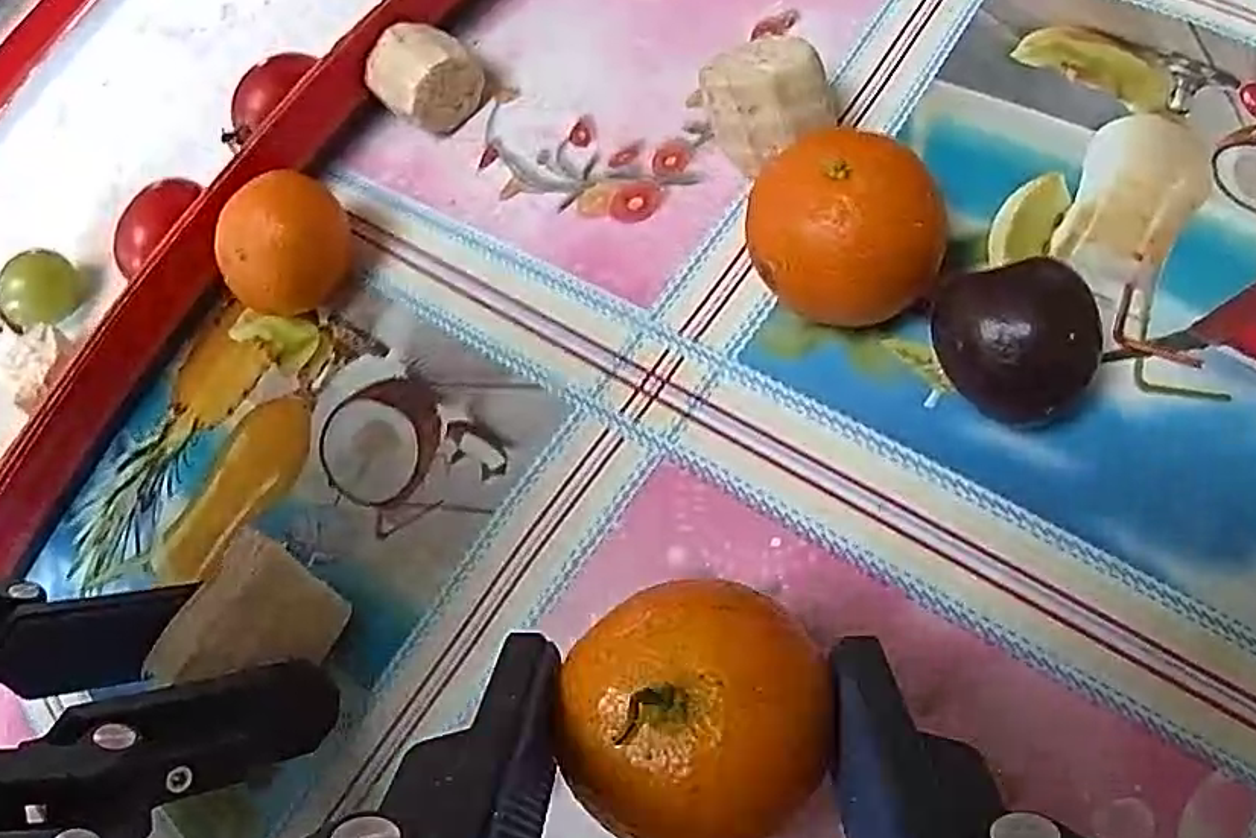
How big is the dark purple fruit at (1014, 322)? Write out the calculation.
True span: about 2.6 cm
Edges: (1003, 266), (1035, 424)
Apparent span = sqrt((1035 - 1003)^2 + (424 - 266)^2) = 161 px
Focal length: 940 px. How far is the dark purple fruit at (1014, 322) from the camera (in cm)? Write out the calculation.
Distance from the camera = focal length * true span / apparent span = 940 * 2.6 / 161 = 15.2 cm
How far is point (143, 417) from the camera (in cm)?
22.2
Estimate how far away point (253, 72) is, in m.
0.227
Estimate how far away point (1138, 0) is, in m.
0.189
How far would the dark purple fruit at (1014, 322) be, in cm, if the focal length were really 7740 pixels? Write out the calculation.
Distance from the camera = focal length * true span / apparent span = 7740 * 2.6 / 161 = 125.0 cm
